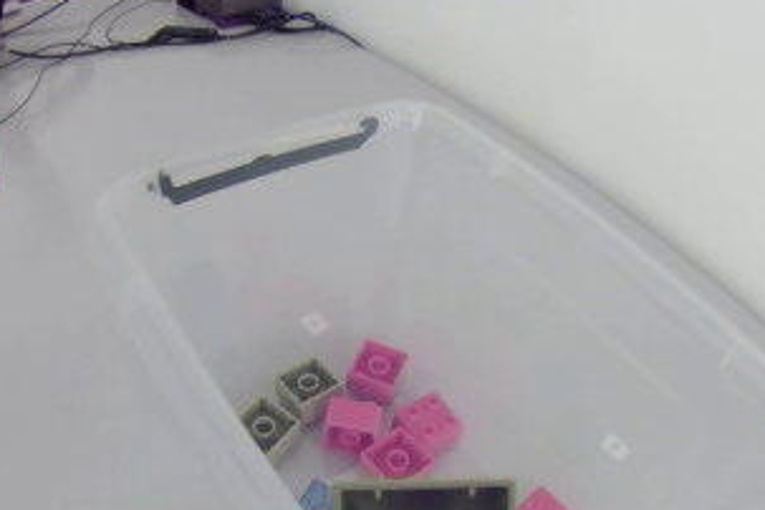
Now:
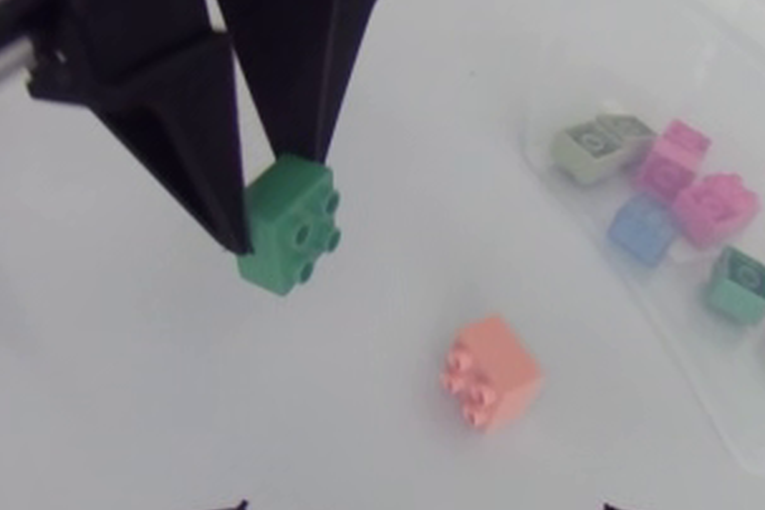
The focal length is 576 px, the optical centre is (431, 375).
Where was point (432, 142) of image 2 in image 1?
[129, 453]
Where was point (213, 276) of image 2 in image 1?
out of view
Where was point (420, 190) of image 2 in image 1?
out of view
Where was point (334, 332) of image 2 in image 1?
out of view
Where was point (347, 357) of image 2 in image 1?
out of view
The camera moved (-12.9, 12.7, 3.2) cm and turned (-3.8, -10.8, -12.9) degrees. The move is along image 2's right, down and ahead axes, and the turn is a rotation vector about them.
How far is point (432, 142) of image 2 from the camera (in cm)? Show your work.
Match in image 1: (129, 453)
Lens distortion: too large to triangulate
Depth ≈ 31.9 cm
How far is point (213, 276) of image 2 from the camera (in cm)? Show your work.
Match in image 1: out of view, so can't triangulate
Depth ≈ 24.5 cm
